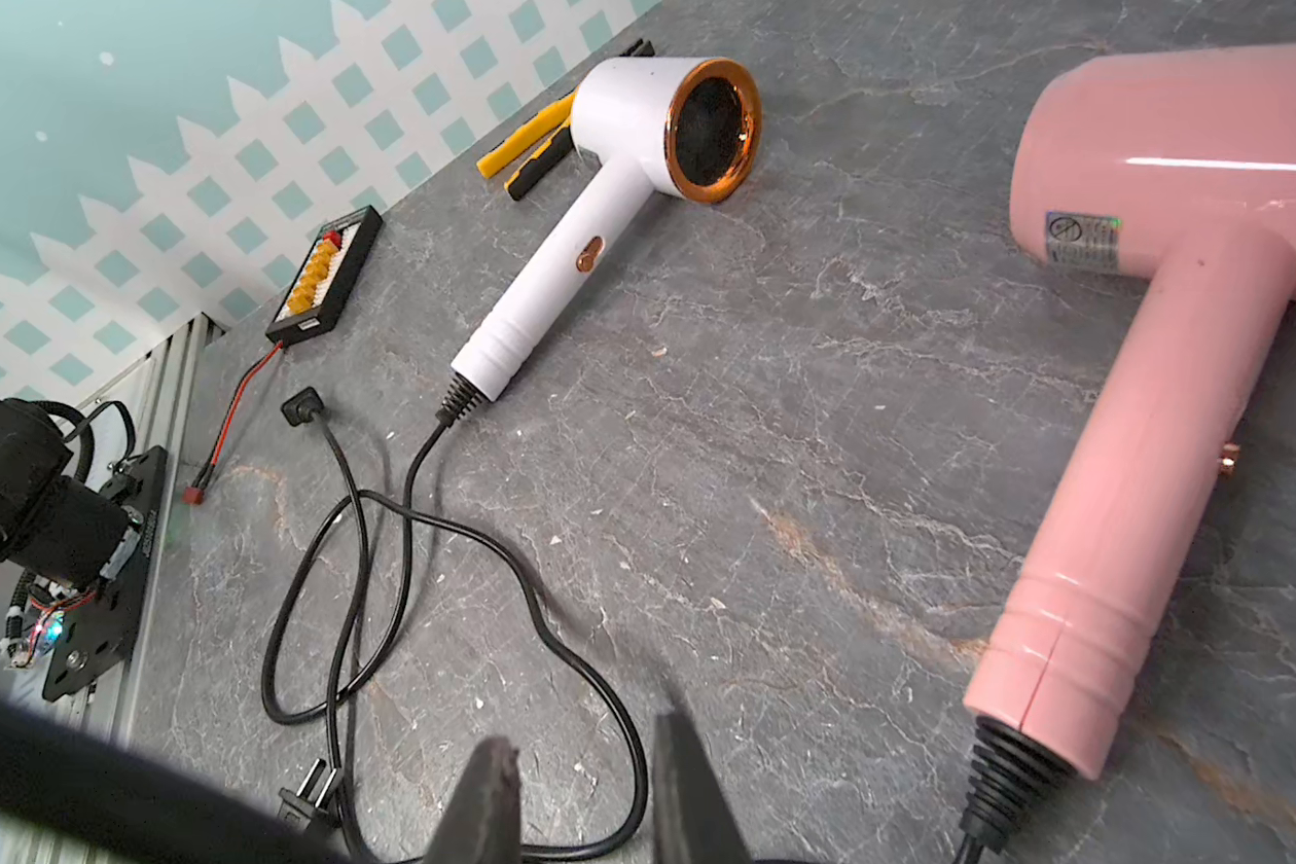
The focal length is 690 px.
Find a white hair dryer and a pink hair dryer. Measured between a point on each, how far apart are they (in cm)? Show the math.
White hair dryer: at (666, 115), depth ≈ 38.5 cm
Pink hair dryer: at (1235, 175), depth ≈ 21.4 cm
Gap across the image ≈ 17.4 cm
Depth gap = 38.5 - 21.4 = 17.1 cm
Distance = sqrt(gap across the image^2 + depth gap^2) = sqrt(17.4^2 + 17.1^2) = 24.4 cm
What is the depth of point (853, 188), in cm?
37.8
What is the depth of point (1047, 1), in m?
0.388
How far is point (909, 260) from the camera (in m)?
0.331
